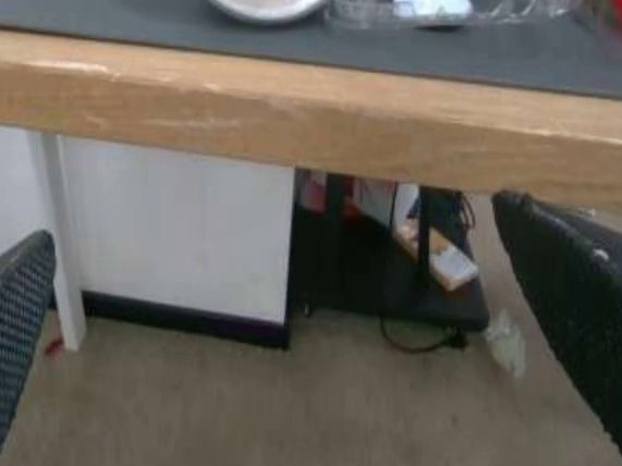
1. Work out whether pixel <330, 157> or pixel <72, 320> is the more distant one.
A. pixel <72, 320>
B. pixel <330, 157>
A. pixel <72, 320>
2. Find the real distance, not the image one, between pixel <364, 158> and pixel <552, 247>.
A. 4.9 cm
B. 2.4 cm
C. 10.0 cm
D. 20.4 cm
C. 10.0 cm
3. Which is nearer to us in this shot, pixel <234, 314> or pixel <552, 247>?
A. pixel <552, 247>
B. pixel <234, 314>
A. pixel <552, 247>
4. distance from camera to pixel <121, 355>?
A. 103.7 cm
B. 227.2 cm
A. 103.7 cm
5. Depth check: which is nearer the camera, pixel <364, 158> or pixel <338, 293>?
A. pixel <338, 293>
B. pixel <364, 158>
B. pixel <364, 158>
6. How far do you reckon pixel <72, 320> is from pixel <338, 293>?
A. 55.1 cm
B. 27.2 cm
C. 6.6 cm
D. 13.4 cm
A. 55.1 cm
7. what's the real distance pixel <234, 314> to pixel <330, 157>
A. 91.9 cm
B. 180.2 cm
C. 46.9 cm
A. 91.9 cm
